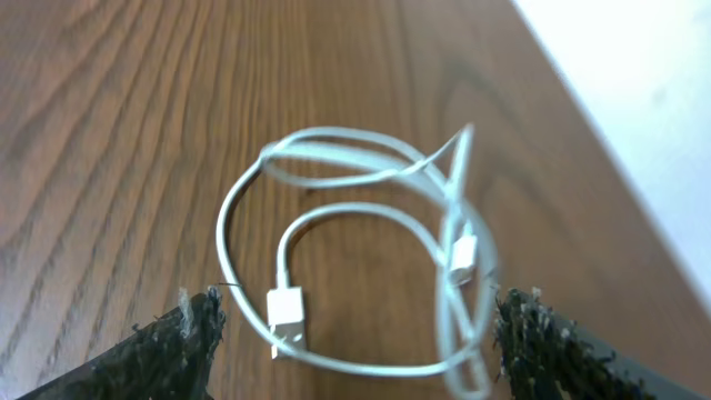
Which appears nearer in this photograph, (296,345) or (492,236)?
(296,345)

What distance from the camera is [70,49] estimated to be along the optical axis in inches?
7.90

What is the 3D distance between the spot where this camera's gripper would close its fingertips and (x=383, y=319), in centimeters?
6.9

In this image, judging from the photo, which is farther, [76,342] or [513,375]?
[76,342]

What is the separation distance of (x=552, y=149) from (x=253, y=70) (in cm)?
20.5

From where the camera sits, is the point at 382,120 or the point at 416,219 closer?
the point at 416,219

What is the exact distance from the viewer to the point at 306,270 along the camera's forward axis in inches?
6.45

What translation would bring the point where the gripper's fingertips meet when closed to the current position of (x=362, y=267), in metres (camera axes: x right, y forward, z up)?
(0.005, 0.076, 0.002)

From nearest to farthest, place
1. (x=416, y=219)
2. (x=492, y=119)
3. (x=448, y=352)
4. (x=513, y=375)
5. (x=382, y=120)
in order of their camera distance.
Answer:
(x=513, y=375) → (x=448, y=352) → (x=416, y=219) → (x=382, y=120) → (x=492, y=119)

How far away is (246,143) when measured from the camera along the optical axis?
0.193 meters

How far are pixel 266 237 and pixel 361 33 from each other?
17.9 centimetres

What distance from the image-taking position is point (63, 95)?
184mm

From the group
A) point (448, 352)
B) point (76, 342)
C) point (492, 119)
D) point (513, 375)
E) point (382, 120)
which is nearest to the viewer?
point (513, 375)

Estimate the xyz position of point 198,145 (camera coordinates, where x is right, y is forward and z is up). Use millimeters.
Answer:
(-80, 186, 28)

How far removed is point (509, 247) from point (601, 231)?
0.227ft

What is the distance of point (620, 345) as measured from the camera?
0.179 m

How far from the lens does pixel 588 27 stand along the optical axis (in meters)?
0.274

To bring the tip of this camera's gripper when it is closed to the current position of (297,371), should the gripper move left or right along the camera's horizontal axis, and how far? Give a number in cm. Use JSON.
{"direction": "left", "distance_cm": 2.1}

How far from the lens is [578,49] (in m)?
0.283

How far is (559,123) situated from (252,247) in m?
0.234

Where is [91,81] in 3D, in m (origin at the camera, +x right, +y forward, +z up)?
(-0.140, 0.192, 0.063)

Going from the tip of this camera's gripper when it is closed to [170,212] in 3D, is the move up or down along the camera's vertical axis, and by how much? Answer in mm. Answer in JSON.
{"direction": "up", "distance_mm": 28}

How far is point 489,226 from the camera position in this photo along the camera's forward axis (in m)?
0.200

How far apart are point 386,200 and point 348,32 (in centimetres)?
14.4

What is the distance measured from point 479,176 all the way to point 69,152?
217 millimetres

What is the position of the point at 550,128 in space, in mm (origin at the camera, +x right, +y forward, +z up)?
(143, 258, 50)

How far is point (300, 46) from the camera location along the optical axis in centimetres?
24.6
